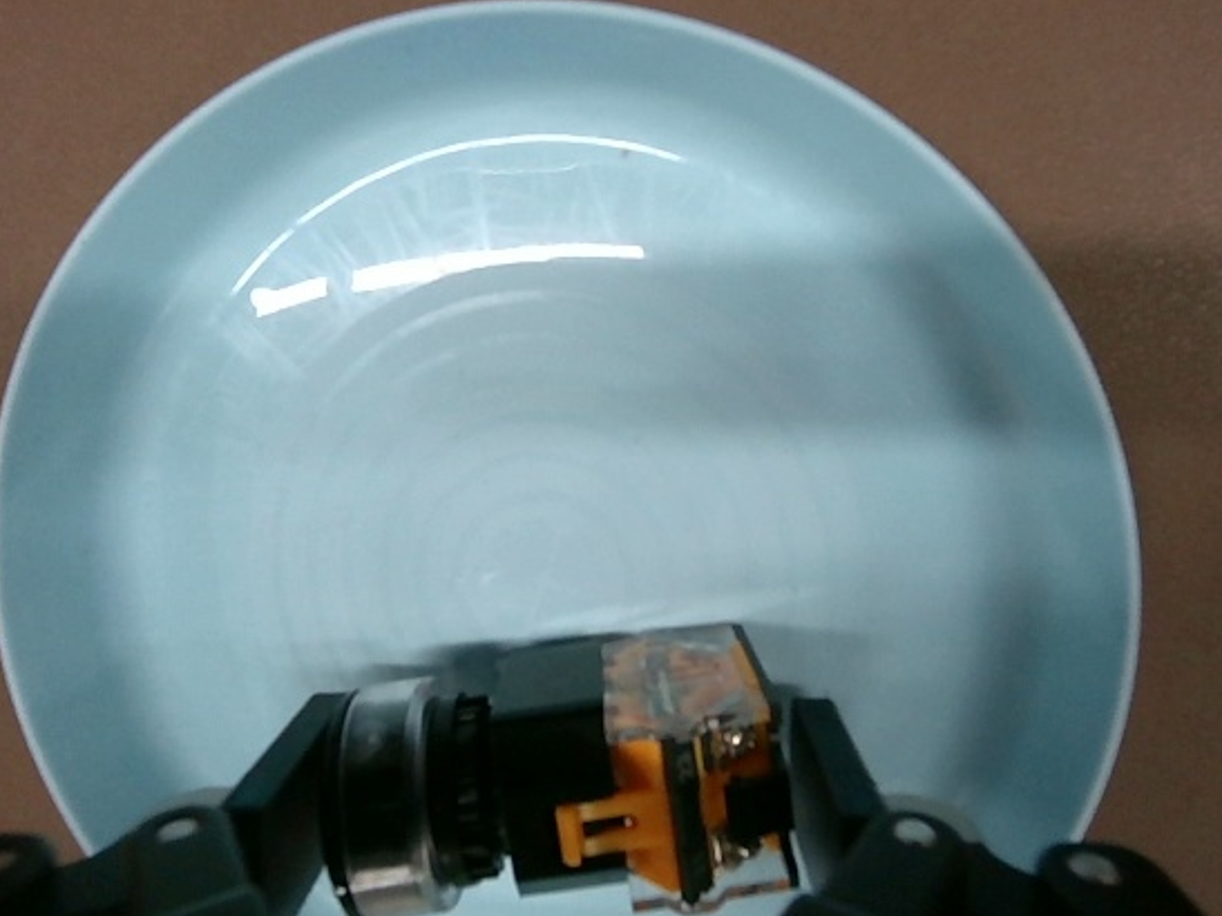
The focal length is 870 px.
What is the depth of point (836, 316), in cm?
13.7
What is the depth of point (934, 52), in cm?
13.8
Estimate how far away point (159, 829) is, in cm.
10.8
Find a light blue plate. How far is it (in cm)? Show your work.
Location: (512, 320)
Opposite edges: (2, 419), (1115, 435)
Span in pixels = sqrt((1115 - 2)^2 + (435 - 419)^2) = 1113 px
Actual span: about 17.4 cm
Distance from the camera = focal length * actual span / span in pixels = 870 * 17.4 / 1113 = 13.6 cm
